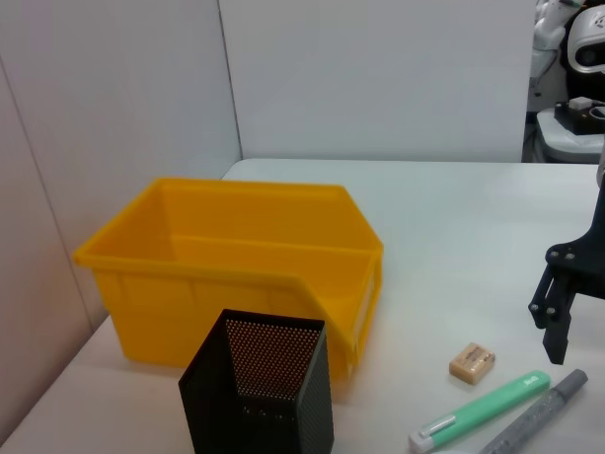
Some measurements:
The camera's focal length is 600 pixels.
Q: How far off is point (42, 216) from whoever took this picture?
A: 50.5 centimeters.
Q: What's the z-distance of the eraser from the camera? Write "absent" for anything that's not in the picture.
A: 47.1 centimeters.
